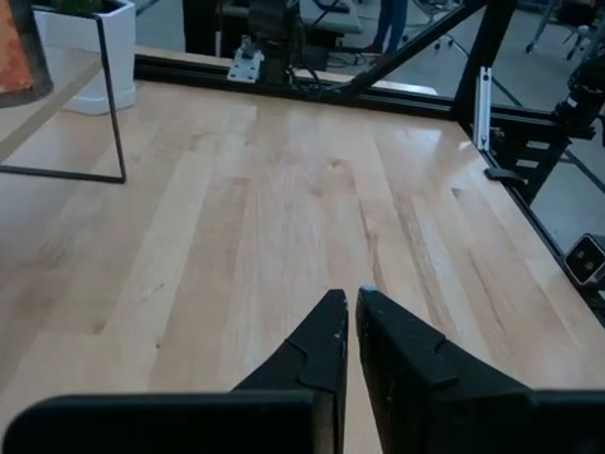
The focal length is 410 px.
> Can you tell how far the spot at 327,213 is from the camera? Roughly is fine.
49 cm
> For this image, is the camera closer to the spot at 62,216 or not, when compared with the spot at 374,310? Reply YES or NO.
NO
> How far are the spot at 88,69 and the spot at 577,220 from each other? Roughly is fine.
269 cm
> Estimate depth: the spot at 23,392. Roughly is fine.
28 cm
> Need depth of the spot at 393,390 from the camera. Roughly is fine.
7 cm
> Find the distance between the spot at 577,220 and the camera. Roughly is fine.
235 cm
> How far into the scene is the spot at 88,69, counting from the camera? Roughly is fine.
37 cm
